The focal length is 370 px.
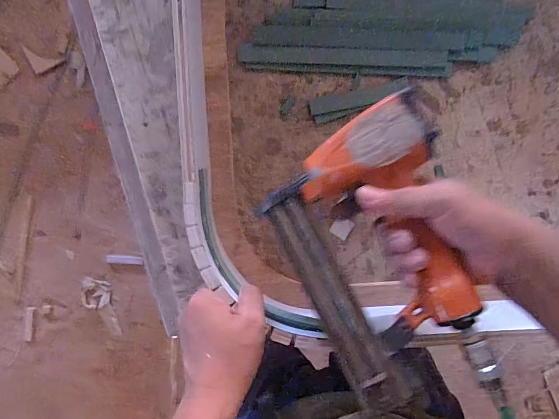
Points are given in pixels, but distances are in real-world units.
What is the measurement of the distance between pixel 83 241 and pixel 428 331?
1.208 metres

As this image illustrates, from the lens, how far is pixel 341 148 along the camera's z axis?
1.052 ft

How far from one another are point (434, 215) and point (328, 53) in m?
0.254

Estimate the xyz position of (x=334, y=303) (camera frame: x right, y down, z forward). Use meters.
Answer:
(0.049, 0.084, 0.328)

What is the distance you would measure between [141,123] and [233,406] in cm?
32.9

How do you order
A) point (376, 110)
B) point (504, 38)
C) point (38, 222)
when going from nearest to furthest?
point (376, 110) → point (504, 38) → point (38, 222)

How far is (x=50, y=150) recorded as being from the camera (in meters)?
1.197

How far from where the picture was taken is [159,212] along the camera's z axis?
45.4 centimetres

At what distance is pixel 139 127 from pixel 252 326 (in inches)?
10.85

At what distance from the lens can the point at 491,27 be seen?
16.87 inches

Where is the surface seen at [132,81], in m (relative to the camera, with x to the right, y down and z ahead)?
(-0.176, -0.154, 0.441)

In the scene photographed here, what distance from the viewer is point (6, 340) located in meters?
1.212

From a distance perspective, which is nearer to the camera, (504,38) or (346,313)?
(346,313)

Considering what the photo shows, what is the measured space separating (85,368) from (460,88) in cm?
141.1

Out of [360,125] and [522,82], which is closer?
[360,125]

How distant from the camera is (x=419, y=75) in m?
0.445

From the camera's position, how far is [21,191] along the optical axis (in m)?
1.205

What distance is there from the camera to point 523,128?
1.462 ft

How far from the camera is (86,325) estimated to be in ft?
4.147

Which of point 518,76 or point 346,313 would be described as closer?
point 346,313

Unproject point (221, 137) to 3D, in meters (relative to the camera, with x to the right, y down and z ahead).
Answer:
(-0.070, -0.087, 0.445)

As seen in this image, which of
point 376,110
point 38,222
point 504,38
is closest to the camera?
point 376,110

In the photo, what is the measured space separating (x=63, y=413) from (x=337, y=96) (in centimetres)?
142.6
